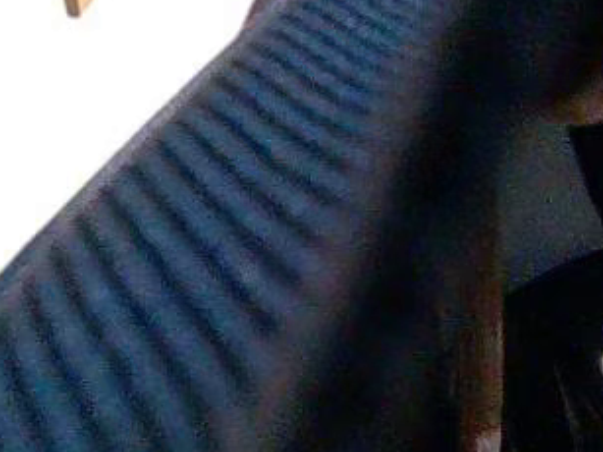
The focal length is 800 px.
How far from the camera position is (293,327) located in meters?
0.07

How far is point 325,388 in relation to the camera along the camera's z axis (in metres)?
0.07

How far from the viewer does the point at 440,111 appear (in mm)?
81

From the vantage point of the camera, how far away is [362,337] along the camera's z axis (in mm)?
73

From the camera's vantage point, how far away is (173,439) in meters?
0.06

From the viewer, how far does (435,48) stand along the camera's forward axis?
0.276 ft

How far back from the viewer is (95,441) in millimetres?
60

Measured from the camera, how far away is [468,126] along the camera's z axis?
0.08 meters

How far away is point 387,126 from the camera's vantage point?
79 millimetres
